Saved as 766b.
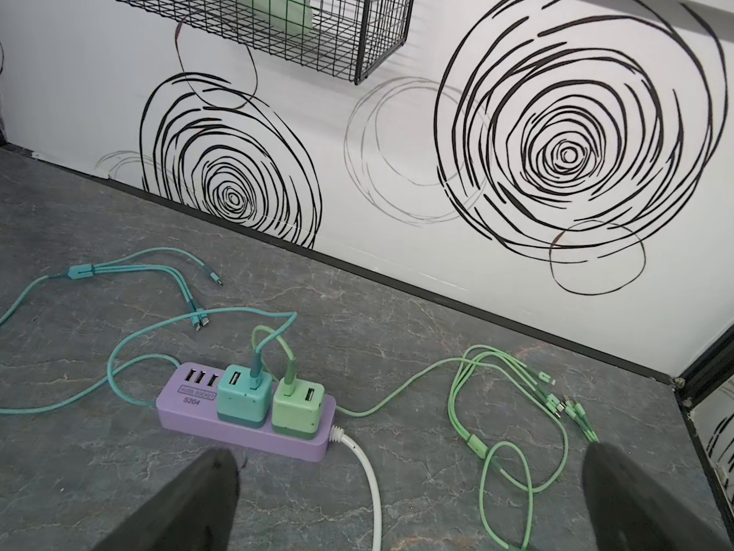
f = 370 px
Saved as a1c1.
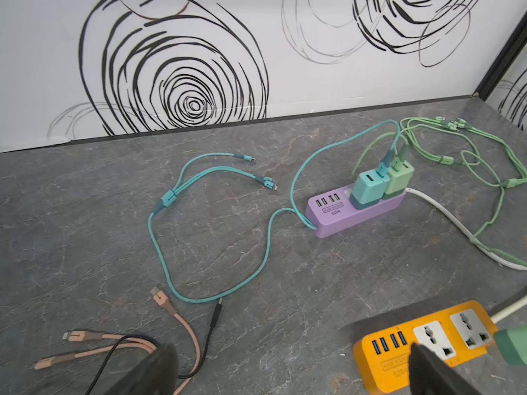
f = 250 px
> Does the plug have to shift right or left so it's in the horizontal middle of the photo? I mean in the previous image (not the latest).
right
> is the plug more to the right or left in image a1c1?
right
